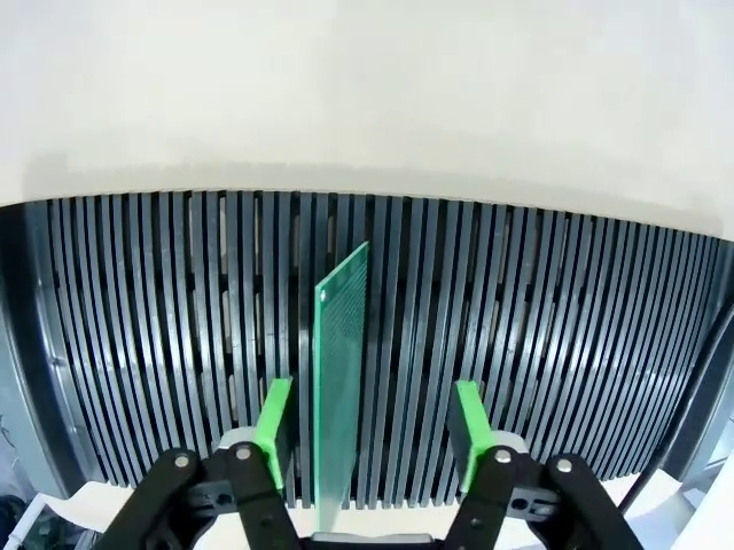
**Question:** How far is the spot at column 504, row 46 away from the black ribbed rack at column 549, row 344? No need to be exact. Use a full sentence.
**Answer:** The straight-line distance between the spot at column 504, row 46 and the black ribbed rack at column 549, row 344 is 15 cm.

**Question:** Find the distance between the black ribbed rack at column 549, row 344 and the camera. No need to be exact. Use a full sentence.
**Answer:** From the viewpoint of this photo, the black ribbed rack at column 549, row 344 is 20 cm away.

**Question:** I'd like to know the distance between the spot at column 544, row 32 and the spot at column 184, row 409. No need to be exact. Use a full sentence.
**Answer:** The distance from the spot at column 544, row 32 to the spot at column 184, row 409 is 27 cm.

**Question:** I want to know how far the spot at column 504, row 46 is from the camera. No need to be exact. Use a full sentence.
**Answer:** Measured from the camera, the spot at column 504, row 46 is 17 cm away.

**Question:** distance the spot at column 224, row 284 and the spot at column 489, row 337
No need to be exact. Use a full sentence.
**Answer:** Measured point to point, the spot at column 224, row 284 and the spot at column 489, row 337 are 13 cm apart.

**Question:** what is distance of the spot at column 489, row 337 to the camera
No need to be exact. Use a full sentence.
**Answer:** Relative to the camera, the spot at column 489, row 337 sits at a depth of 20 cm.

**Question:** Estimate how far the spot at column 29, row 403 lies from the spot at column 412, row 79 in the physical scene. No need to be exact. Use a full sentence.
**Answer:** Measured in 3D, the distance from the spot at column 412, row 79 to the spot at column 29, row 403 is 26 cm.

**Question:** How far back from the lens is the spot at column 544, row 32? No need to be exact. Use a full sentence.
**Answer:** The spot at column 544, row 32 appears at a camera distance of 17 cm.

